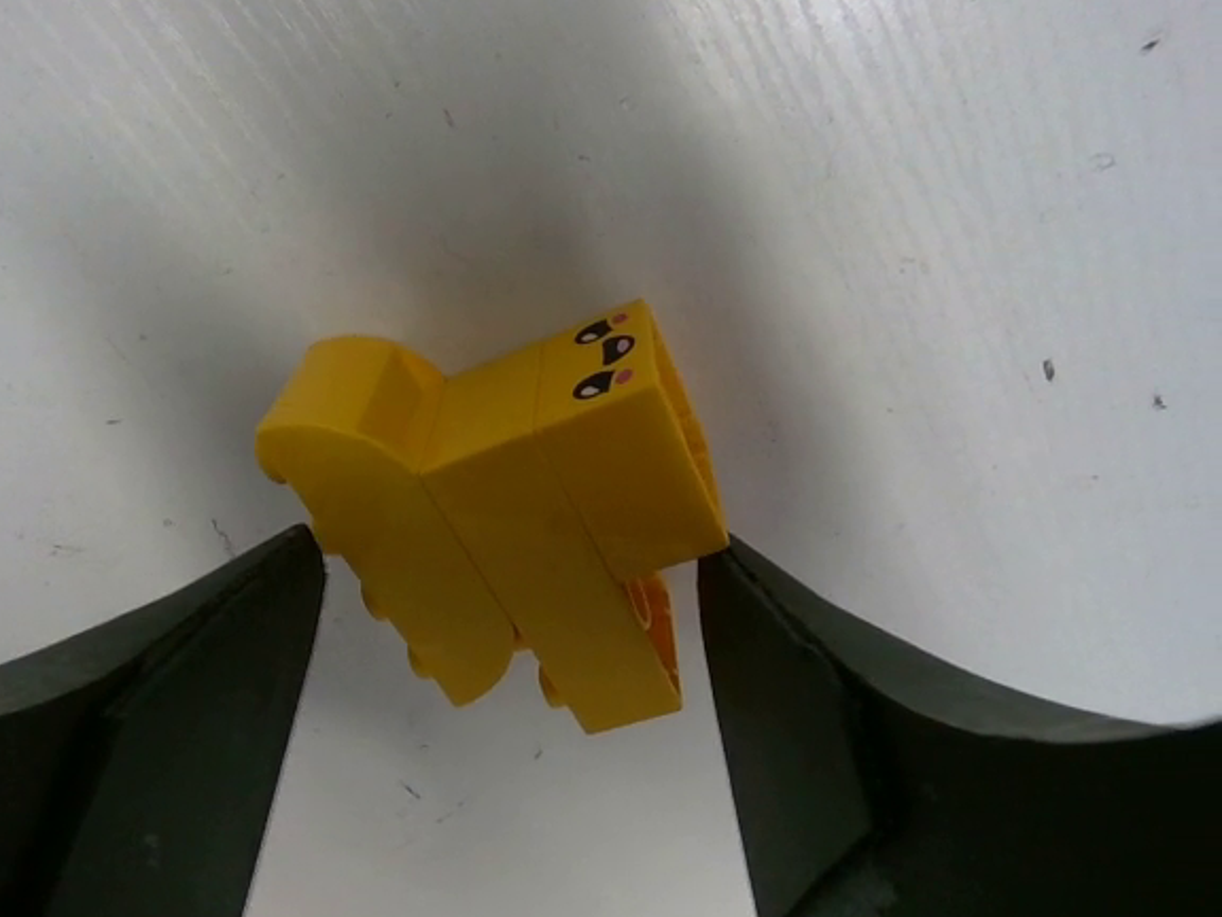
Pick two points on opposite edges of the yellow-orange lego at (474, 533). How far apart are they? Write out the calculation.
Real span ~ 6.2 cm
Edges: (329, 551), (718, 504)
Span in the image = sqrt((718 - 329)**2 + (551 - 504)**2) = 392 px
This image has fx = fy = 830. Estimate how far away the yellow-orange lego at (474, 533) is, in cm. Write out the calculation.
Depth = focal length * real span / span in the image = 830 * 6.2 / 392 = 13.1 cm
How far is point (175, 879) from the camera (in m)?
0.09
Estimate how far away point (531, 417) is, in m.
0.12
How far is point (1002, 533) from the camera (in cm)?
16.4
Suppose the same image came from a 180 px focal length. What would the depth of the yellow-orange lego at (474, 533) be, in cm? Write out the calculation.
Depth = focal length * real span / span in the image = 180 * 6.2 / 392 = 2.8 cm
